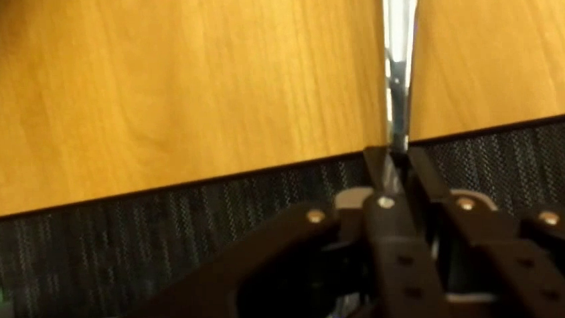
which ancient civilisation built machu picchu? the inca
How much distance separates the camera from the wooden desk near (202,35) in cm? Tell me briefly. Approximately 19.1 cm.
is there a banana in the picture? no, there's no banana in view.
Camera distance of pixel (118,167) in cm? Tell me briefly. Estimated at 20.2 cm.
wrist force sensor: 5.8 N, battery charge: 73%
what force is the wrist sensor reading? the wrist force sensor reads 5.8 N.
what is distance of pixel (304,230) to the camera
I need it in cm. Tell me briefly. Roughly 11.3 cm.
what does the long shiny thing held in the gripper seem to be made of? shiny metal
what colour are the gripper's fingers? black
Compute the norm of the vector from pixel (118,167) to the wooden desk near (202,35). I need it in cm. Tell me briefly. It's about 6.3 cm.
